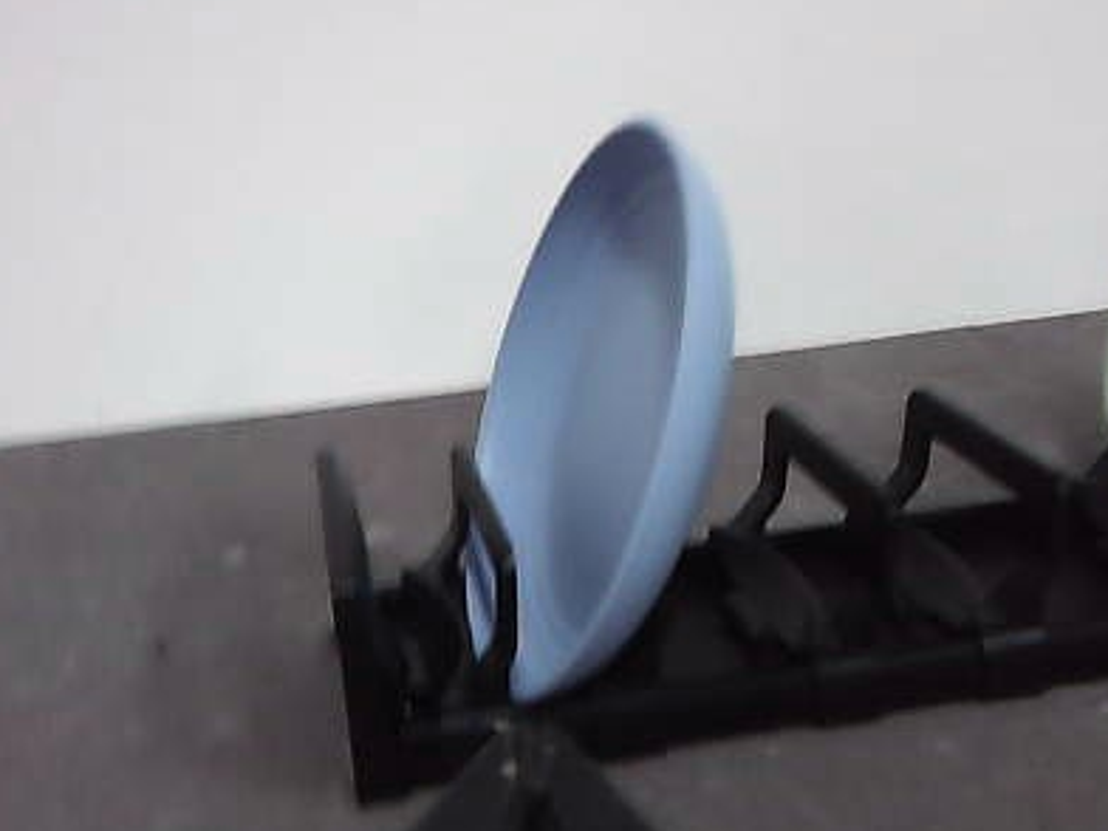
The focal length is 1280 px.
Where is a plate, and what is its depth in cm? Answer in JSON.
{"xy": [600, 425], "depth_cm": 45.8}
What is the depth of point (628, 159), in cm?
43.4
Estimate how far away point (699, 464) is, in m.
0.350
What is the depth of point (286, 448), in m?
0.688
